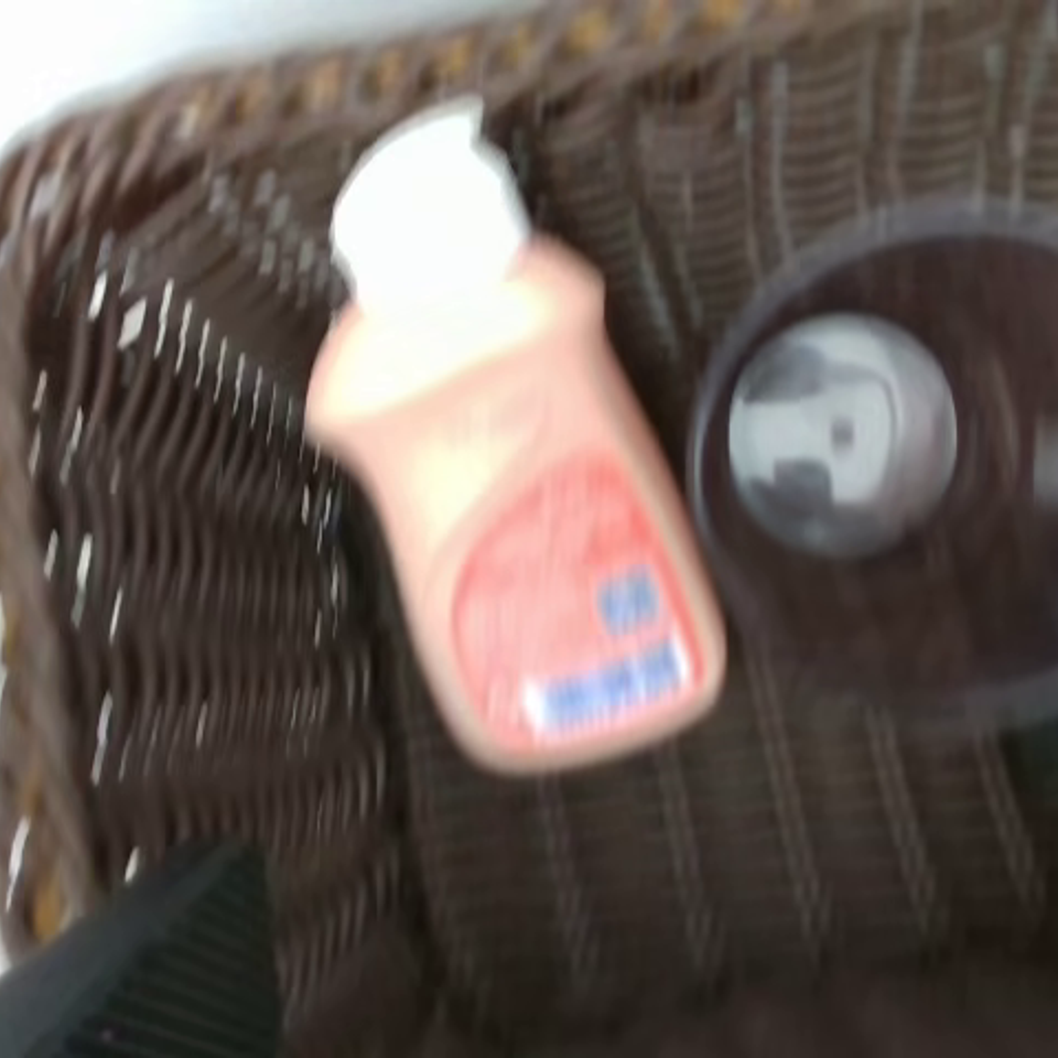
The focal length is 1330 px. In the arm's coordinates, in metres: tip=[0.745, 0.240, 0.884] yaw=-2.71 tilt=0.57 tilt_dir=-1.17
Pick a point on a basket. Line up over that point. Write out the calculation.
Basket: at (186, 671)
Going straight down, the gripper lands at: (673, 805)
Error right in the image ~ -0.079 m
Error up in the image ~ 0.024 m
Image right, in the arm's axes = (cos(yaw), sin(yaw)) = (cos(-2.71), sin(-2.71)) = (-0.908, -0.418)
Image up, in the arm's axes = (-sin(yaw), cos(yaw)) = (0.418, -0.908)
Move = error right * image right + error up * image up = -0.079 * (-0.908, -0.418) + 0.024 * (0.418, -0.908) = (0.082, 0.011) m
Target = tip + move = (0.745, 0.240) + (0.082, 0.011) = (0.827, 0.251) m
Length of the move = sqrt(0.082**2 + 0.011**2) = 0.083 m
Already lined up (within 0.02 m)? 0.083 >= 0.02, so no
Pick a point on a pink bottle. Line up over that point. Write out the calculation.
Pink bottle: at (470, 395)
Going straight down, the gripper lands at: (673, 805)
Error right in the image ~ -0.032 m
Error up in the image ~ 0.064 m
Image right, in the arm's axes = (cos(yaw), sin(yaw)) = (cos(-2.71), sin(-2.71)) = (-0.908, -0.418)
Image up, in the arm's axes = (-sin(yaw), cos(yaw)) = (0.418, -0.908)
Move = error right * image right + error up * image up = -0.032 * (-0.908, -0.418) + 0.064 * (0.418, -0.908) = (0.056, -0.045) m
Target = tip + move = (0.745, 0.240) + (0.056, -0.045) = (0.801, 0.195) m
Length of the move = sqrt(0.056**2 + (-0.045)**2) = 0.072 m
Already lined up (within 0.02 m)? 0.072 >= 0.02, so no
